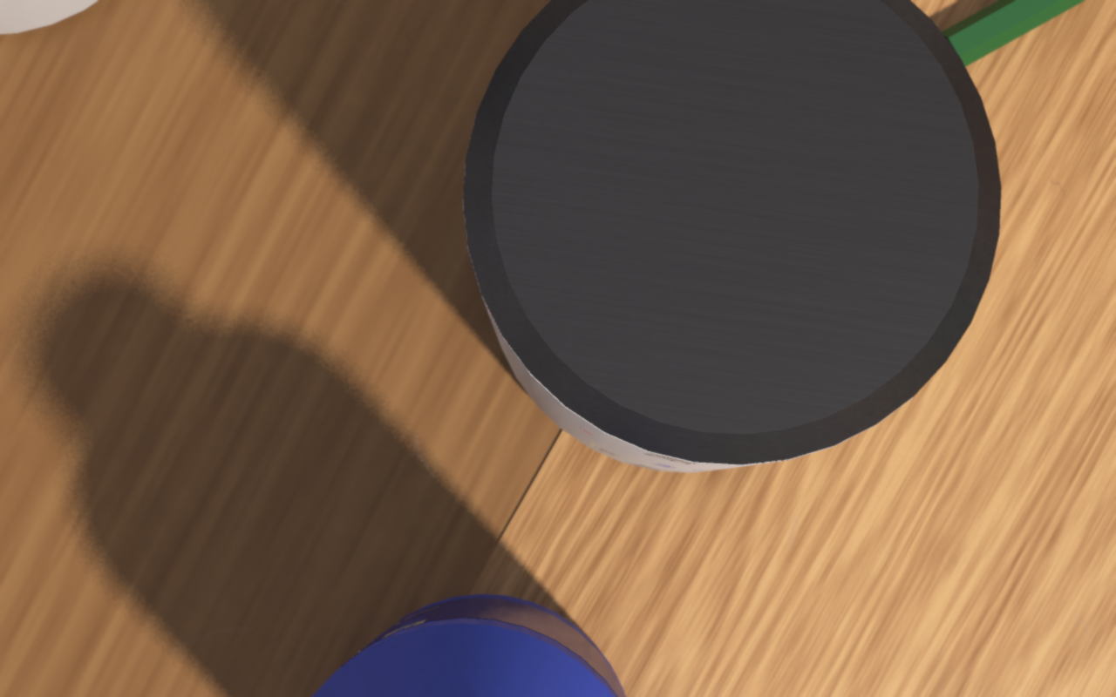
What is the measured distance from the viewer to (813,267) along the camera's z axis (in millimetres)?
265

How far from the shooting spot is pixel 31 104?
0.378 meters

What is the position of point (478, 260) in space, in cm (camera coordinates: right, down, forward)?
(-1.1, -1.2, 26.8)

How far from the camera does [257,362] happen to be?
375mm

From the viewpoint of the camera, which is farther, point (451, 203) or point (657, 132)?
point (451, 203)

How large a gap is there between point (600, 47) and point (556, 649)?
0.289 feet

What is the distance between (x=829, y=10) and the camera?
0.876 feet

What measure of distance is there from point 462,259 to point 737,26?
0.120 meters

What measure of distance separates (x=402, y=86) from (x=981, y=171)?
145 mm

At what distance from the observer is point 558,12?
0.882ft

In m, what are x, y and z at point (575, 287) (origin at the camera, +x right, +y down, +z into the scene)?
(0.002, -0.008, 0.264)

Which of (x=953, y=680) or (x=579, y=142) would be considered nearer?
(x=579, y=142)

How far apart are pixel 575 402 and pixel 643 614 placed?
0.114 m

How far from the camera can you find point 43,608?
37.1 centimetres

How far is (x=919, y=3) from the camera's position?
1.243 feet

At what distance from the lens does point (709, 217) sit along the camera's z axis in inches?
10.43

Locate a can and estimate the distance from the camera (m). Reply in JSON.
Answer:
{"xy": [729, 220], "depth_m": 0.265}
